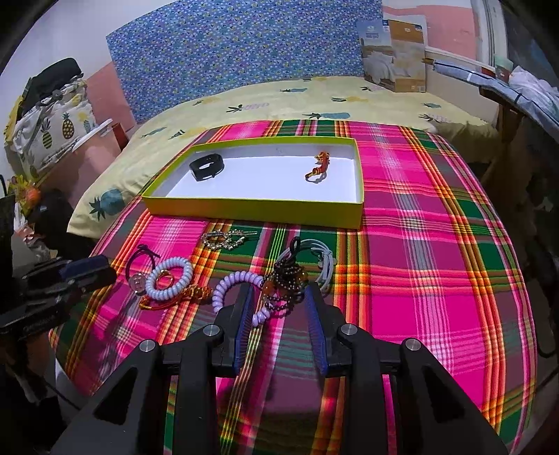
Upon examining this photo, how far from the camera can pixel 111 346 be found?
143 mm

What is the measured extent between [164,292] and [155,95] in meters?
1.55

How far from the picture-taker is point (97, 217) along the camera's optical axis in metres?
0.55

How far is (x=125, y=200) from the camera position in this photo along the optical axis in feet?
1.80

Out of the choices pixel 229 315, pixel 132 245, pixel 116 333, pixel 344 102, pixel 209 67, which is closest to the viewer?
pixel 229 315

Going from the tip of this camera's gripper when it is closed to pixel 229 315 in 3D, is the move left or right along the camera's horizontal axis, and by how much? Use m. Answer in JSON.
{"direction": "left", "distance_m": 0.023}

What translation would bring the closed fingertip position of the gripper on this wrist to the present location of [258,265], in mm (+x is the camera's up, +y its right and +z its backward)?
(9, -20, -66)

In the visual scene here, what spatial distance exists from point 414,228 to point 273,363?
0.615ft

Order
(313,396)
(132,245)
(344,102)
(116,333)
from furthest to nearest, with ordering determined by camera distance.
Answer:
(344,102)
(132,245)
(116,333)
(313,396)

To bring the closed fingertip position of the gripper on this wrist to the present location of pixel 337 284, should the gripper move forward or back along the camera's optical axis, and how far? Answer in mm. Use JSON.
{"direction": "forward", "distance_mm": 42}

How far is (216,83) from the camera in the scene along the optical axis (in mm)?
1141

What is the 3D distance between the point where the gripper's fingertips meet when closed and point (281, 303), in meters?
0.04

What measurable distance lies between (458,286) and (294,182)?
22.5 centimetres

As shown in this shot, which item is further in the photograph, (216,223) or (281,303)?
(216,223)

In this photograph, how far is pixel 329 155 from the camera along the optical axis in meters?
0.30

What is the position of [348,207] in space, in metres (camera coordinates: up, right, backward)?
(0.025, 0.063, -0.187)

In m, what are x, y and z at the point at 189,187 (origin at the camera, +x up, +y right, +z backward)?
(0.071, -0.135, -0.301)

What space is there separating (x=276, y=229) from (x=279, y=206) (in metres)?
0.03

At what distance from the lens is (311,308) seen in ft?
0.33

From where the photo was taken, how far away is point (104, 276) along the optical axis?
0.470ft

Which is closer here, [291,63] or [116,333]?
[116,333]

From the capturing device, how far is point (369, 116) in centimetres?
63.5

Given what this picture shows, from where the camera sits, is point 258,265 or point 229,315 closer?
point 229,315

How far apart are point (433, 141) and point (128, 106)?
172.5 centimetres

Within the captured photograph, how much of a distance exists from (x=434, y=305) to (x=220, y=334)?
0.17 metres

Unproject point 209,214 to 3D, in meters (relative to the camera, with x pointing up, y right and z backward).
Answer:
(0.023, -0.079, -0.239)

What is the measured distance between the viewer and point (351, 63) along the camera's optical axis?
3.732ft
